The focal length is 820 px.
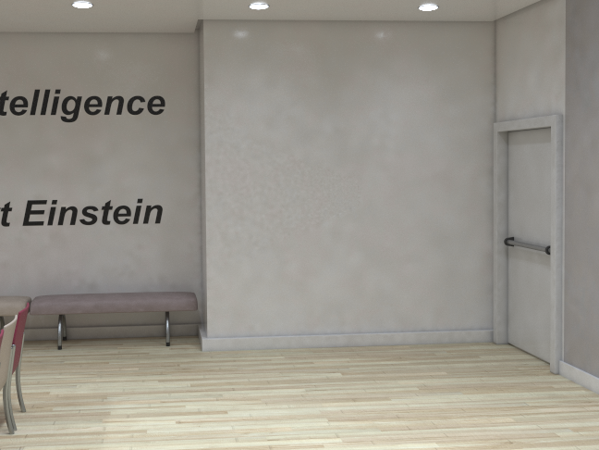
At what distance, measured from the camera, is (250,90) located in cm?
867

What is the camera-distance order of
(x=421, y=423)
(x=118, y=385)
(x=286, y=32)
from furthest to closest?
(x=286, y=32) → (x=118, y=385) → (x=421, y=423)

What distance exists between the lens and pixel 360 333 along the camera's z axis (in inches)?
356

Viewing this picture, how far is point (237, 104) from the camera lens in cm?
866

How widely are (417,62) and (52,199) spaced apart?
437 cm

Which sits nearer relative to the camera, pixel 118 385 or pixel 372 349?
pixel 118 385

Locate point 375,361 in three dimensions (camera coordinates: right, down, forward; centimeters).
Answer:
(75, 136, 832)

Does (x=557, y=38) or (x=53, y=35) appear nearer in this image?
(x=557, y=38)

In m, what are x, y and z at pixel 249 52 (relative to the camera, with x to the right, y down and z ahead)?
(-0.53, -1.83, 8.64)

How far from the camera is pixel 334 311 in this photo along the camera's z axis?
29.5 ft

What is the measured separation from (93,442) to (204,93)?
13.4 ft

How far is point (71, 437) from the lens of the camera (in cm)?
590

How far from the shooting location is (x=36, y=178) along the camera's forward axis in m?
9.16

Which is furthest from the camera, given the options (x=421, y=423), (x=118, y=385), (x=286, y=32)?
(x=286, y=32)

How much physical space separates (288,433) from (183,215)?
3999mm

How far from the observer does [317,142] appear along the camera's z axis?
8.84 m

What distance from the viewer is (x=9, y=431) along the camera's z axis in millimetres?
5944

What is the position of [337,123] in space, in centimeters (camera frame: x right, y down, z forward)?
(41, -109, 886)

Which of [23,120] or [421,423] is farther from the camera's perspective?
[23,120]

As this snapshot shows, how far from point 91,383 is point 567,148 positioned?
483cm

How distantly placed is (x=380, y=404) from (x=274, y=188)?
2.85 metres

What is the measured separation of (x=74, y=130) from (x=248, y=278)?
8.66ft

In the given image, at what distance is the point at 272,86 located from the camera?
872 centimetres
